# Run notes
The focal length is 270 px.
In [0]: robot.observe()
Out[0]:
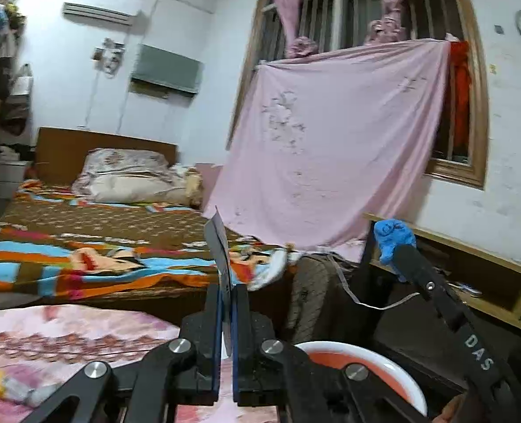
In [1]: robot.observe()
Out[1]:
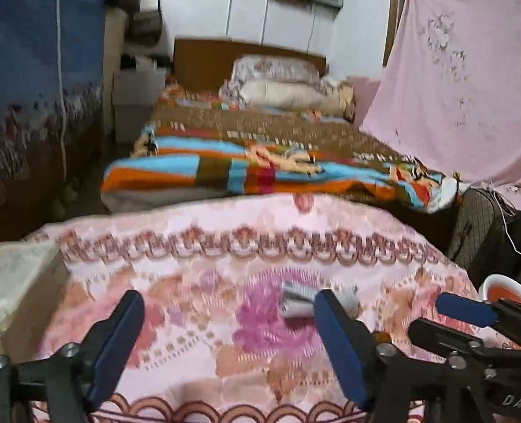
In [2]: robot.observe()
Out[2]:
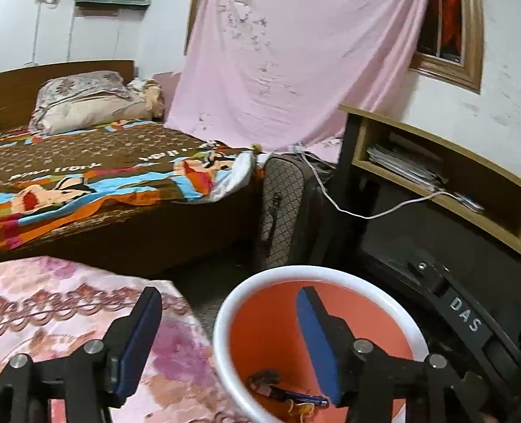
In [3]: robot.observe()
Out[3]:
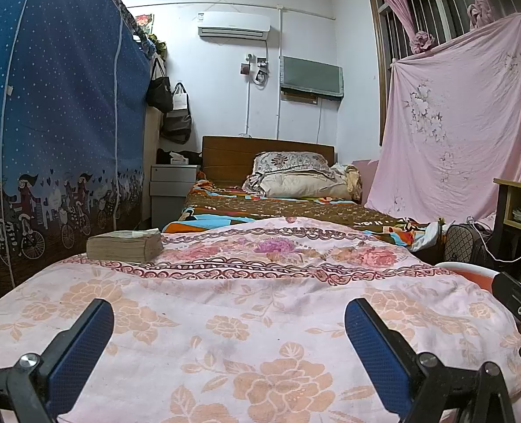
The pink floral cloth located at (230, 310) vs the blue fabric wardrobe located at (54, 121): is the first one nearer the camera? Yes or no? Yes.
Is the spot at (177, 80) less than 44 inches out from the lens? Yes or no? No.
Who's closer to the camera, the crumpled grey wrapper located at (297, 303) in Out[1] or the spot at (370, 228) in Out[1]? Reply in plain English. Should be the crumpled grey wrapper located at (297, 303) in Out[1].
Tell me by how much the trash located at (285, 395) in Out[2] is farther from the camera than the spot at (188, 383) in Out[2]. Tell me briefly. Looks like 10.2 inches.
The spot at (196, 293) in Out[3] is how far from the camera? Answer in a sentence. The depth is 9.7 inches.
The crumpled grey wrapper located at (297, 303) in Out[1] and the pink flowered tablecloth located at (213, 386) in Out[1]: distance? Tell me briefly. approx 3.2 inches
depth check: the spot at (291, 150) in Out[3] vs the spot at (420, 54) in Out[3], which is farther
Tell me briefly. The spot at (291, 150) in Out[3].
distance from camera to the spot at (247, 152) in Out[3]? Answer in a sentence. It's 107.9 inches away.
